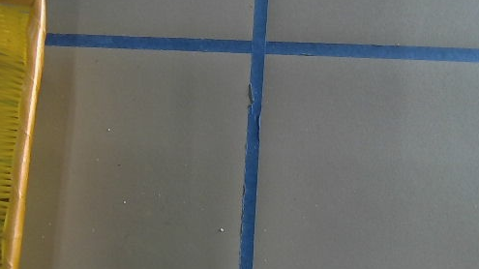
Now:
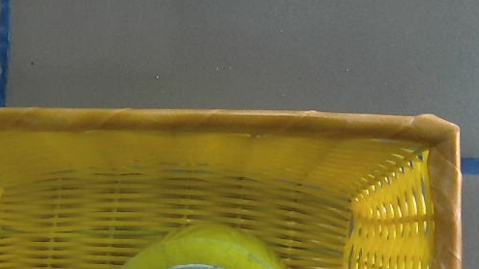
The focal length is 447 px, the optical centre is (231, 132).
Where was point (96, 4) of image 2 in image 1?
out of view
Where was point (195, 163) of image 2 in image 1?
out of view
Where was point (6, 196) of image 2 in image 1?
out of view
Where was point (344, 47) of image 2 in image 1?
out of view
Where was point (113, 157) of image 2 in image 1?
out of view
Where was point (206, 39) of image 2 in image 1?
out of view
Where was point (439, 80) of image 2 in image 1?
out of view
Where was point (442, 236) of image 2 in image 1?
[26, 66]
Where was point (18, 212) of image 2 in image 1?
out of view
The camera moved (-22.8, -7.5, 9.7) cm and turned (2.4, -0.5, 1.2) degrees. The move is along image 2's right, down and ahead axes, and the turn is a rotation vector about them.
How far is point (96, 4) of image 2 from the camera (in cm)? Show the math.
In image 1: out of view, so can't triangulate
Depth by eye ≈ 29.3 cm
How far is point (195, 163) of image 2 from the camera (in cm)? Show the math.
In image 1: out of view, so can't triangulate
Depth by eye ≈ 25.4 cm
